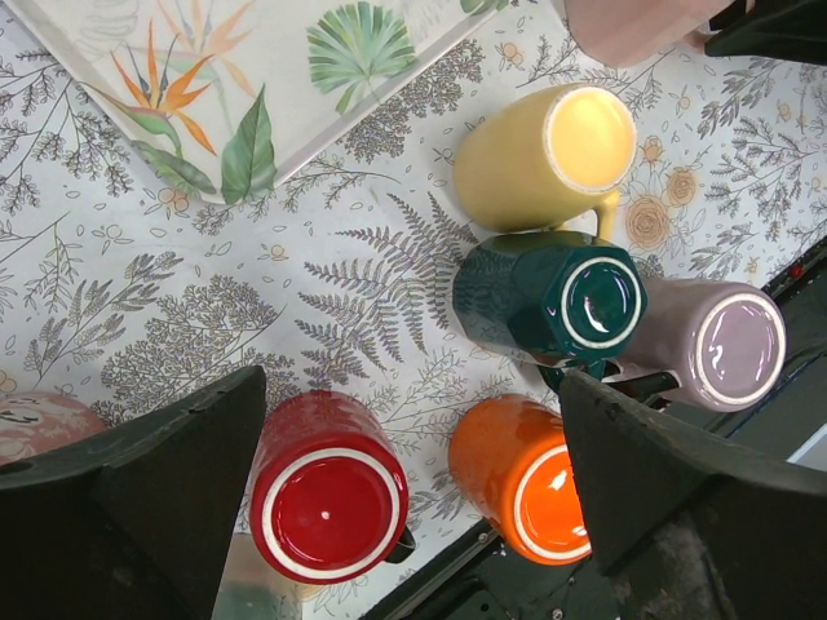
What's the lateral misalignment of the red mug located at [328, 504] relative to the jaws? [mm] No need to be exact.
left 42
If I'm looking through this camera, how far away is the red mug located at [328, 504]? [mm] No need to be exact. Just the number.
254
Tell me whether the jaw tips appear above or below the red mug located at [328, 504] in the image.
above
